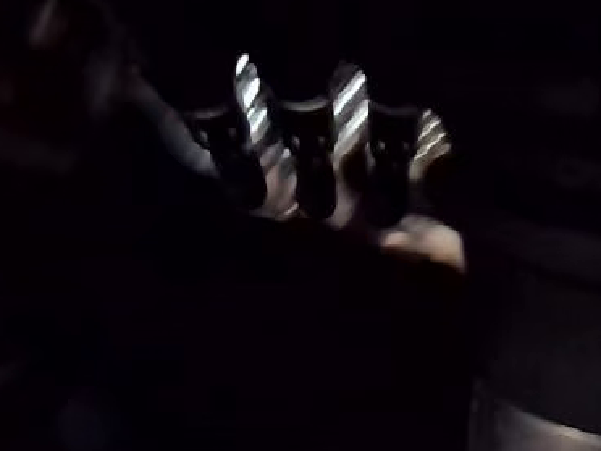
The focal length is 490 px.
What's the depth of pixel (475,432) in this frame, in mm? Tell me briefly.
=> Around 117 millimetres.
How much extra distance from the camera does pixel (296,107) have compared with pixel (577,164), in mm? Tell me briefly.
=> The gap is 38 millimetres.
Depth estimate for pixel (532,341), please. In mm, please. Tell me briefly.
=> 96 millimetres, roughly.
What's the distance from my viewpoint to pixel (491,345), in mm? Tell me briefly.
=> 103 millimetres, roughly.
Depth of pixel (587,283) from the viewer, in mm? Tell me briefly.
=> 84 millimetres.
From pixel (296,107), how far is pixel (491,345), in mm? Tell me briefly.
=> 68 millimetres
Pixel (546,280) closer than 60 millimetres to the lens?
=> No.
